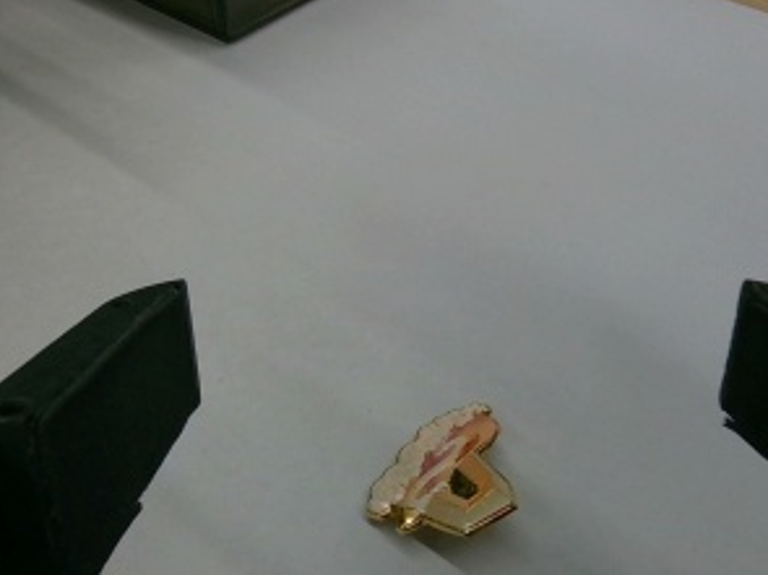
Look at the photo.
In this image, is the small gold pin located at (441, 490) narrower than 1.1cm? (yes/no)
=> no
